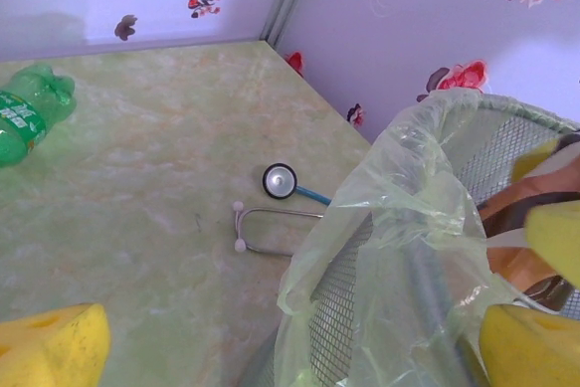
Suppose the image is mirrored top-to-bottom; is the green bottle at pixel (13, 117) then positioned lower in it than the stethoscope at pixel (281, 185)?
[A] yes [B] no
[A] yes
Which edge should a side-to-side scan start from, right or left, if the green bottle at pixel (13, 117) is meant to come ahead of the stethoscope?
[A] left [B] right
[A] left
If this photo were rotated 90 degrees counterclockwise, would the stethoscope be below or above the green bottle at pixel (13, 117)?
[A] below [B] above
[B] above
